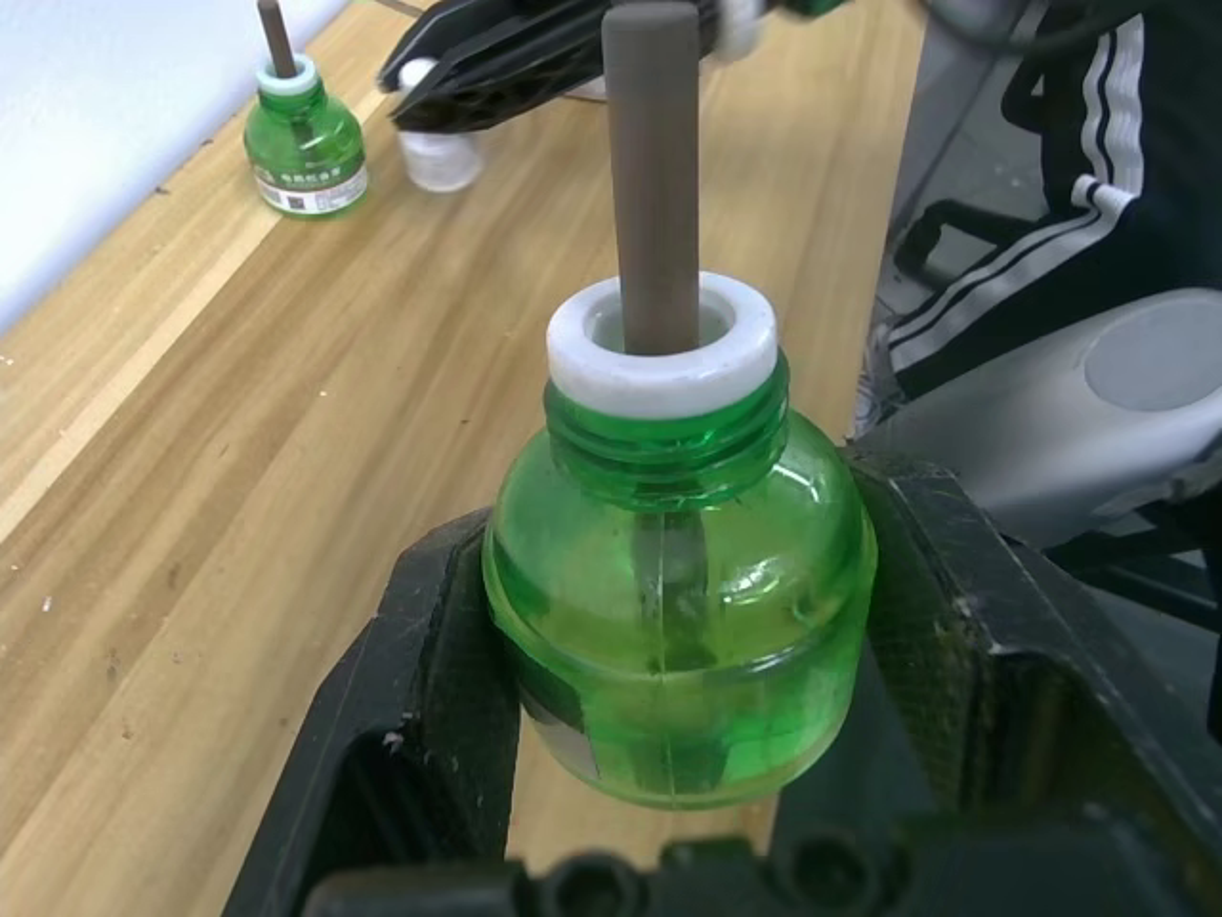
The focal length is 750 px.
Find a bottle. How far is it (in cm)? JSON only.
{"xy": [739, 505], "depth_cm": 7.3}
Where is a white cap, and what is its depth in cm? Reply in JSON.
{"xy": [701, 381], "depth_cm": 6.5}
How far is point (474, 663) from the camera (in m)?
0.076
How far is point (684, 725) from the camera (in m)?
0.076
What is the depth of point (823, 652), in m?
0.077
